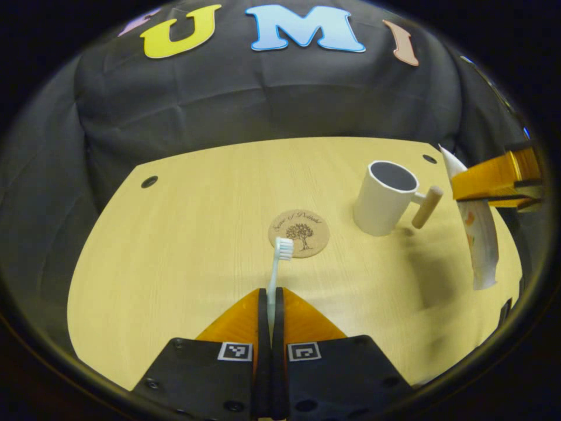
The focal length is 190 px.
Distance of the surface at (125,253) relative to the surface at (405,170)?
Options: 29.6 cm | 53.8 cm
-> 53.8 cm
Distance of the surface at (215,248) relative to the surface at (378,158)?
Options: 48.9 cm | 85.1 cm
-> 48.9 cm
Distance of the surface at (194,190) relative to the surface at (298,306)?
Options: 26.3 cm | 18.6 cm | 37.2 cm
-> 37.2 cm
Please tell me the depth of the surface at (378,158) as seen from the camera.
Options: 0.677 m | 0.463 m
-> 0.463 m
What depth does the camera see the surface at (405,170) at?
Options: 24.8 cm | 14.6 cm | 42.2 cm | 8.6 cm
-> 24.8 cm
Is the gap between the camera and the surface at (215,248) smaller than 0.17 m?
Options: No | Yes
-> No
